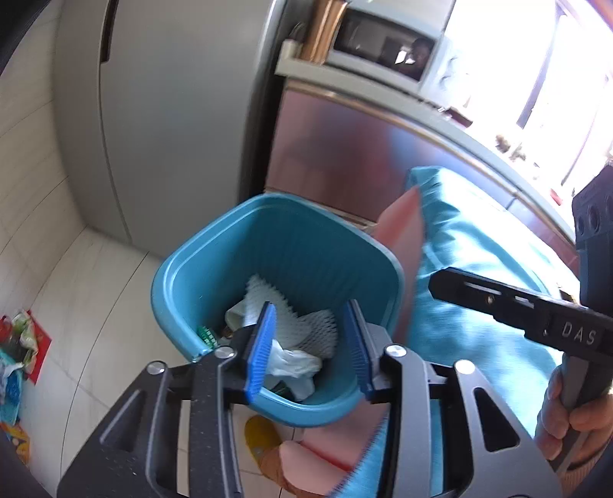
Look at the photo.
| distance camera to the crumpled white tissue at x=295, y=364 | 23.3cm |
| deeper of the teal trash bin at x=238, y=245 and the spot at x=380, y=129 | the spot at x=380, y=129 |
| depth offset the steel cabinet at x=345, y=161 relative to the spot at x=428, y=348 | 43.0cm |
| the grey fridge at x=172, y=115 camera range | 43.0cm |
